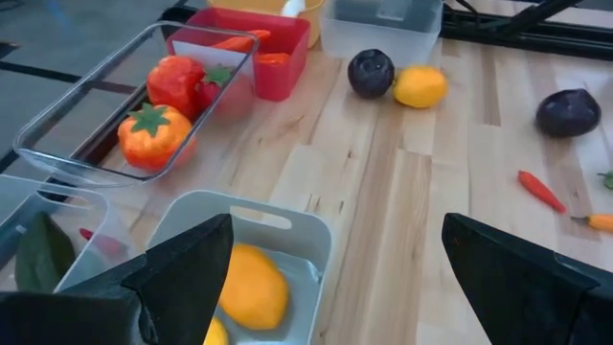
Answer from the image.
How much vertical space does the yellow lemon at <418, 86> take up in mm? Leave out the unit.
47
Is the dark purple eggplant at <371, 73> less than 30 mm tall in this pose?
no
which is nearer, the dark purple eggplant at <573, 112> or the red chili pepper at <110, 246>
red chili pepper
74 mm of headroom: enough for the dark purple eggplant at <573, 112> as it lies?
yes
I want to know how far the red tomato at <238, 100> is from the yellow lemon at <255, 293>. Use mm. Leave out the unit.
254
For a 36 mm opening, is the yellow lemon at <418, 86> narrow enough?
no
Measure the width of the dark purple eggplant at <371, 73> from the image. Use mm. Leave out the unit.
64
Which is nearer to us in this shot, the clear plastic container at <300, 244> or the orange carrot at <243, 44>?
clear plastic container
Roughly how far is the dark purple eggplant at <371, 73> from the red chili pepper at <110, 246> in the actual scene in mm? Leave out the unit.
364
